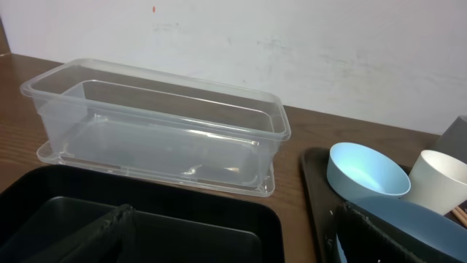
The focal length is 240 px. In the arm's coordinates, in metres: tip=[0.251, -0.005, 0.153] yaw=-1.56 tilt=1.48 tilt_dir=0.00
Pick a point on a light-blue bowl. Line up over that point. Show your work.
Light-blue bowl: pixel (365, 172)
Going straight down, the gripper lands: below the image
Gap right in the image ≈ 0.260 m
Gap up in the image ≈ 0.252 m
Image right, in the arm's axes = (cos(yaw), sin(yaw)) = (cos(-1.56), sin(-1.56)) = (0.011, -1.000)
Image up, in the arm's axes = (-sin(yaw), cos(yaw)) = (1.000, 0.011)
Move = gap right × image right + gap up × image up = 0.260 × (0.011, -1.000) + 0.252 × (1.000, 0.011) = (0.255, -0.257) m
Target = tip + move = (0.251, -0.005) + (0.255, -0.257) = (0.506, -0.262) m
Length of the move = √(0.255² + (-0.257)²) = 0.362 m
Lined up already (within 0.02 m)? 0.362 ≥ 0.02, so no
